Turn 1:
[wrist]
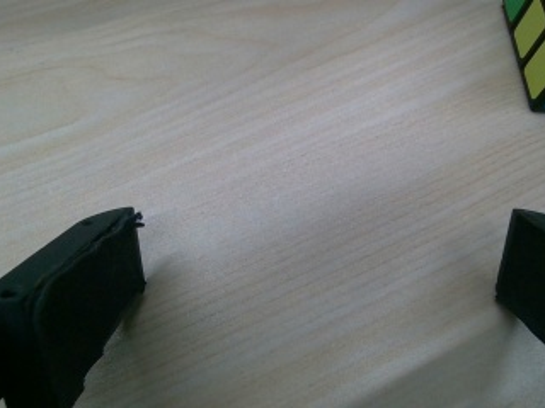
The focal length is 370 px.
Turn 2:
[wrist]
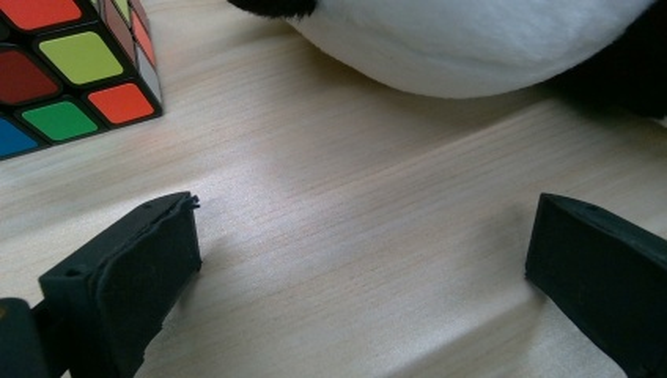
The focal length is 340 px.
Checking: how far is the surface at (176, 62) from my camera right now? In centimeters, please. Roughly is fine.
The distance from the camera to the surface at (176, 62) is 13cm.

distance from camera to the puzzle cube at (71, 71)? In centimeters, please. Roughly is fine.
The z-distance from the camera to the puzzle cube at (71, 71) is 9cm.

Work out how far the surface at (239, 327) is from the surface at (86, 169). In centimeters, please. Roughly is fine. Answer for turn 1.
The real-world distance between the surface at (239, 327) and the surface at (86, 169) is approximately 7cm.

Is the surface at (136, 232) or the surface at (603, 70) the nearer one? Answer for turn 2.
The surface at (136, 232) and the surface at (603, 70) differ in depth, and the closer of them is the surface at (136, 232).

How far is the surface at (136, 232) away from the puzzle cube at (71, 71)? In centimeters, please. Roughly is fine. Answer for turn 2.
The puzzle cube at (71, 71) lies at a distance from the surface at (136, 232) of about 6cm.

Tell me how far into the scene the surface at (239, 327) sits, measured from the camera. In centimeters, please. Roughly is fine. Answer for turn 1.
By my estimate, the surface at (239, 327) is 9cm from the camera.

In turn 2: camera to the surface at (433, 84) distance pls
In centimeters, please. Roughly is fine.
Looking through the camera, the surface at (433, 84) is about 9cm away.

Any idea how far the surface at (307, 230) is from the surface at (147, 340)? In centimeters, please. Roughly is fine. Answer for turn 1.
The Euclidean distance from the surface at (307, 230) to the surface at (147, 340) measures 5cm.

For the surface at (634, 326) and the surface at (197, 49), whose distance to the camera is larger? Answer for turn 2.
Comparing the surface at (197, 49) and the surface at (634, 326), the more distant object is the surface at (197, 49).

